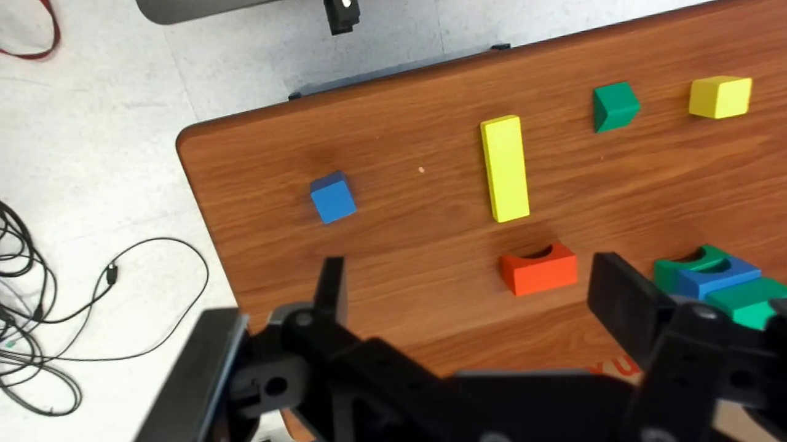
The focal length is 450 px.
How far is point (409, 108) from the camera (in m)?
0.373
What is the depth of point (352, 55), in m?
1.068
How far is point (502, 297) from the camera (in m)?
0.453
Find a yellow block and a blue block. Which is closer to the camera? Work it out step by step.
Yellow block: at (501, 129), depth ≈ 37.8 cm
Blue block: at (332, 197), depth ≈ 34.1 cm
Comparison: 34.1 < 37.8
Closer: blue block
